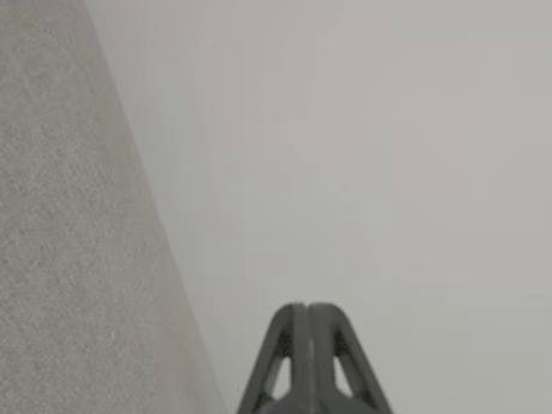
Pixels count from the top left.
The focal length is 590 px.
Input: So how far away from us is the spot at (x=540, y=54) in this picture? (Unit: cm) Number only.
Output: 53
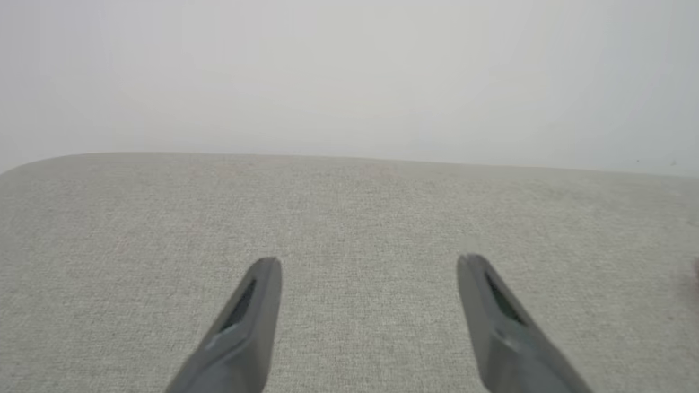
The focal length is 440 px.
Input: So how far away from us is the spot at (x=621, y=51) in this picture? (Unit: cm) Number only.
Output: 62
